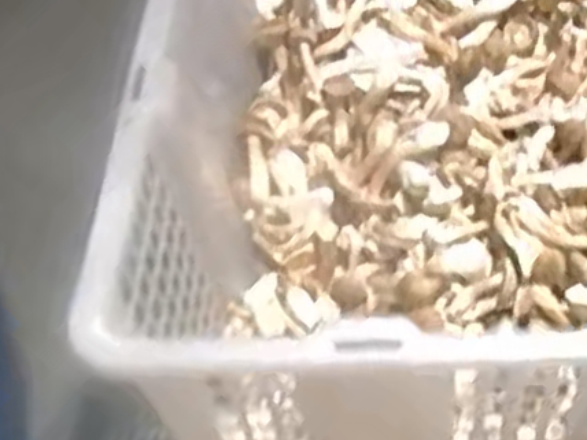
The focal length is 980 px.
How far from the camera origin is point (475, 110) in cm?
60.1

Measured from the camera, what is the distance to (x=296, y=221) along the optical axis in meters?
0.604

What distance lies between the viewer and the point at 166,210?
0.493m

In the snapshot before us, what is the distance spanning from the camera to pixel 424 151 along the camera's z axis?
1.902 feet

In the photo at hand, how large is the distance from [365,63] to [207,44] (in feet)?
0.334

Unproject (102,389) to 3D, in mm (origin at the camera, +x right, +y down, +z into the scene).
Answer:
(-99, 90, 564)

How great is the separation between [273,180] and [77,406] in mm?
168

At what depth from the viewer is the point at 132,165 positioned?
18.35 inches

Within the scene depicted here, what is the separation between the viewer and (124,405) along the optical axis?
561 mm

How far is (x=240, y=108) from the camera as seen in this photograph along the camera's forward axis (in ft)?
2.142

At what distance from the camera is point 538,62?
0.628 meters

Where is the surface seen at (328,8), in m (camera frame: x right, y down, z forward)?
(0.023, -0.140, 0.647)

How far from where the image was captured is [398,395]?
46.1cm

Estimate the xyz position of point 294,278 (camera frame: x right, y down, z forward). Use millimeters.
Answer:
(2, 34, 586)

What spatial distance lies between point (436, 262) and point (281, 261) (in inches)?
3.84
